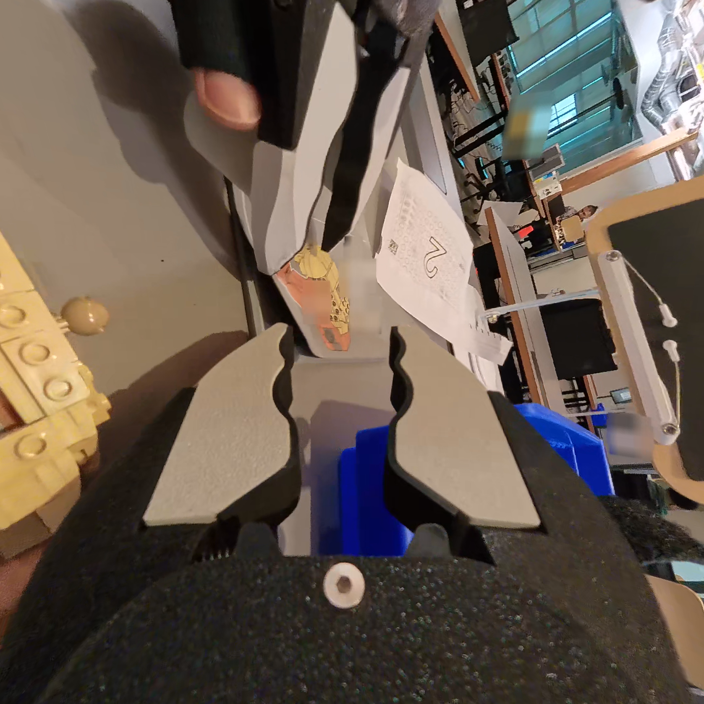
The surface at (530, 369) — depth, in cm? Return JSON. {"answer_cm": 145.8}
What's the distance from my viewpoint to the surface at (464, 382), in cm? Return JSON. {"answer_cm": 9.8}
What's the distance to the surface at (394, 215) from the camera position, in cm? Return JSON. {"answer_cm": 30.7}
In three-dimensional space, how far apart are the surface at (464, 382) and the surface at (394, 215), in cm? Return JSON. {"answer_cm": 24.7}
Estimate the distance that separates the surface at (134, 105) and the surface at (687, 189). Measure in cm. Return JSON. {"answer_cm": 53.5}
Find the depth of the surface at (134, 105). Measure in cm. Return JSON. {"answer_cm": 14.0}
